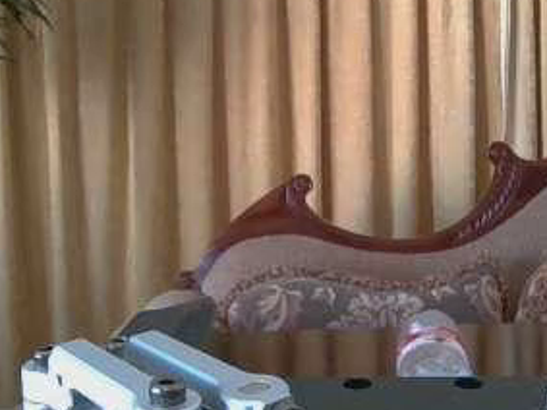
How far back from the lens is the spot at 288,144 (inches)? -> Estimated at 105.2 in.
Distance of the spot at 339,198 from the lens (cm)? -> I'd say 267.2 cm.
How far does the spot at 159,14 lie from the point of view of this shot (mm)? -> 2633 mm from the camera.
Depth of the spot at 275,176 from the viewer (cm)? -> The depth is 265.8 cm.
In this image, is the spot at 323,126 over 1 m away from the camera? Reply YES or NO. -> YES
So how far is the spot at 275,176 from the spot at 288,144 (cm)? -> Straight line: 12.5 cm.
